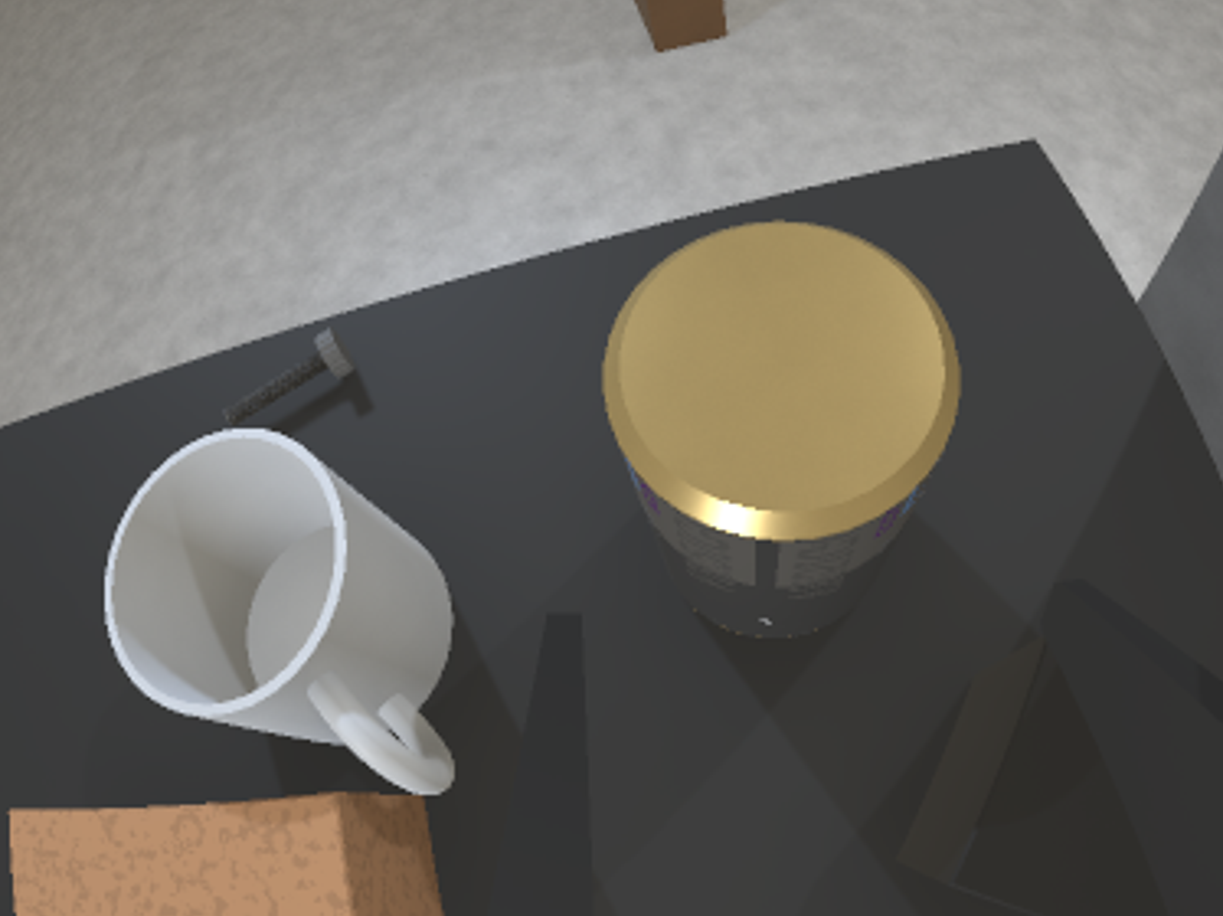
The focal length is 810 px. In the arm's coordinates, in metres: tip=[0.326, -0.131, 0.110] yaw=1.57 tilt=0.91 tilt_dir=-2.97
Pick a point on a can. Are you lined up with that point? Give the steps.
Can: pixel (779, 417)
Where the gripper would land, going straight down: (791, 708)
Offset right in the image ~ -0.003 m
Offset up in the image ~ 0.045 m
Image right, in the arm's axes = (cos(yaw), sin(yaw)) = (cos(1.57), sin(1.57)) = (0.001, 1.000)
Image up, in the arm's axes = (-sin(yaw), cos(yaw)) = (-1.000, 0.001)
Move = offset right * image right + offset up * image up = -0.003 * (0.001, 1.000) + 0.045 * (-1.000, 0.001) = (-0.045, -0.003) m
New position = tip + move = (0.326, -0.131) + (-0.045, -0.003) = (0.281, -0.134) m
Length of the move = sqrt((-0.045)**2 + (-0.003)**2) = 0.045 m
Lined up (within 0.02 m)? 0.045 >= 0.02, so no
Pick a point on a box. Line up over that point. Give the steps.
Box: pixel (233, 914)
Where the gripper would land, going straight down: (791, 708)
Offset right in the image ~ -0.146 m
Offset up in the image ~ -0.061 m
Image right, in the arm's axes = (cos(yaw), sin(yaw)) = (cos(1.57), sin(1.57)) = (0.001, 1.000)
Image up, in the arm's axes = (-sin(yaw), cos(yaw)) = (-1.000, 0.001)
Move = offset right * image right + offset up * image up = -0.146 * (0.001, 1.000) + (-0.061) * (-1.000, 0.001) = (0.061, -0.146) m
New position = tip + move = (0.326, -0.131) + (0.061, -0.146) = (0.387, -0.277) m
Length of the move = sqrt(0.061**2 + (-0.146)**2) = 0.158 m
Already lined up (within 0.02 m)? 0.158 >= 0.02, so no
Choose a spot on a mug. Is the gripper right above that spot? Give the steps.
Mug: pixel (256, 593)
Where the gripper would land, going straight down: (791, 708)
Offset right in the image ~ -0.184 m
Offset up in the image ~ 0.045 m
Image right, in the arm's axes = (cos(yaw), sin(yaw)) = (cos(1.57), sin(1.57)) = (0.001, 1.000)
Image up, in the arm's axes = (-sin(yaw), cos(yaw)) = (-1.000, 0.001)
Move = offset right * image right + offset up * image up = -0.184 * (0.001, 1.000) + 0.045 * (-1.000, 0.001) = (-0.045, -0.184) m
New position = tip + move = (0.326, -0.131) + (-0.045, -0.184) = (0.281, -0.315) m
Length of the move = sqrt((-0.045)**2 + (-0.184)**2) = 0.189 m
Lined up (within 0.02 m)? 0.189 >= 0.02, so no
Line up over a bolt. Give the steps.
Bolt: pixel (295, 377)
Where the gripper would land, going straight down: (791, 708)
Offset right in the image ~ -0.175 m
Offset up in the image ~ 0.131 m
Image right, in the arm's axes = (cos(yaw), sin(yaw)) = (cos(1.57), sin(1.57)) = (0.001, 1.000)
Image up, in the arm's axes = (-sin(yaw), cos(yaw)) = (-1.000, 0.001)
Move = offset right * image right + offset up * image up = -0.175 * (0.001, 1.000) + 0.131 * (-1.000, 0.001) = (-0.131, -0.175) m
New position = tip + move = (0.326, -0.131) + (-0.131, -0.175) = (0.195, -0.306) m
Length of the move = sqrt((-0.131)**2 + (-0.175)**2) = 0.219 m
Already lined up (within 0.02 m)? 0.219 >= 0.02, so no
